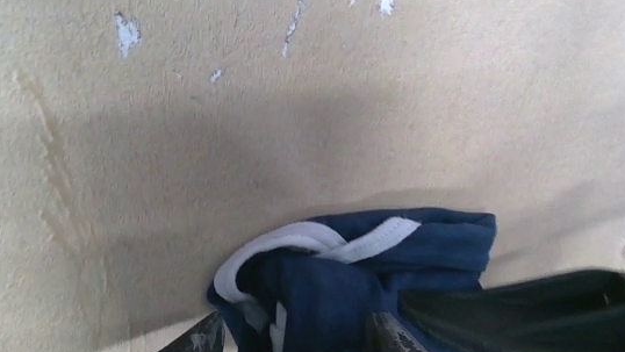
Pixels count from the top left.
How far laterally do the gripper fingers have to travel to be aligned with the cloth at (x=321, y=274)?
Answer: Right: 0.2 inches
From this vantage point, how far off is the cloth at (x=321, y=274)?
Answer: 6.1 inches
